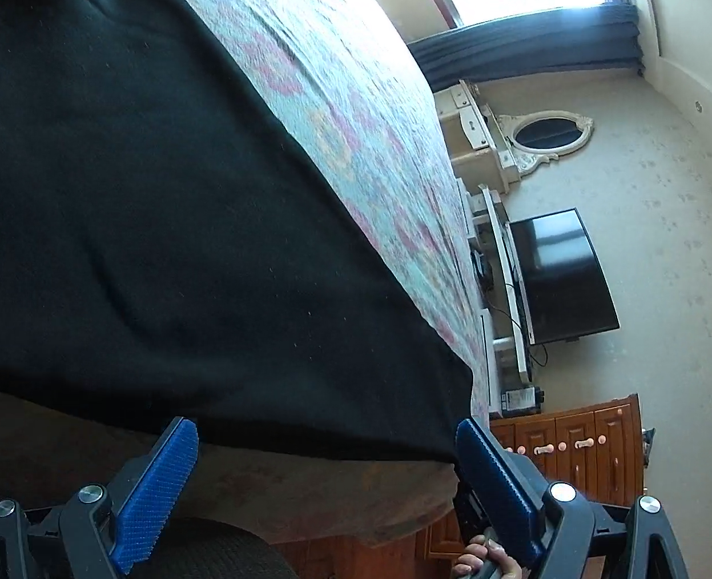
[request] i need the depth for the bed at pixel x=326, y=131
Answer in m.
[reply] Roughly 0.274m
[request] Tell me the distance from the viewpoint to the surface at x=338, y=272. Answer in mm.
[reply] Roughly 217mm
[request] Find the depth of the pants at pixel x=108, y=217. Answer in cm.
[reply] Roughly 9.6cm
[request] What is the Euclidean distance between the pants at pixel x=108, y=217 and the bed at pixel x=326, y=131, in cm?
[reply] Roughly 21.6cm
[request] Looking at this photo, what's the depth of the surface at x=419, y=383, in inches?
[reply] Roughly 11.2in
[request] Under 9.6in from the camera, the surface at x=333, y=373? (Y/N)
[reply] Y
